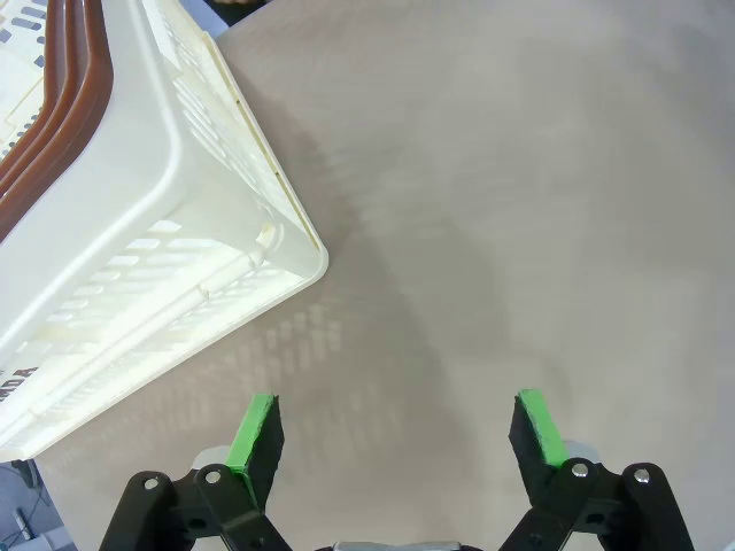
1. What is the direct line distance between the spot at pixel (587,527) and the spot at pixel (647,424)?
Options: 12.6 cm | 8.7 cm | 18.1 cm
18.1 cm
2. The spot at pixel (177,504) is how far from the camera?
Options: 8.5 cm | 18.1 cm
8.5 cm
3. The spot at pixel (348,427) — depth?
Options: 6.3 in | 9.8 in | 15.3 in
9.8 in
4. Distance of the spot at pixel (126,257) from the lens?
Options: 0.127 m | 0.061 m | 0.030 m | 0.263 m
0.127 m
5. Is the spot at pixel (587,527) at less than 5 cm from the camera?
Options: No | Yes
No
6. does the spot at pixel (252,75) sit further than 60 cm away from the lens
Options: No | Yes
No
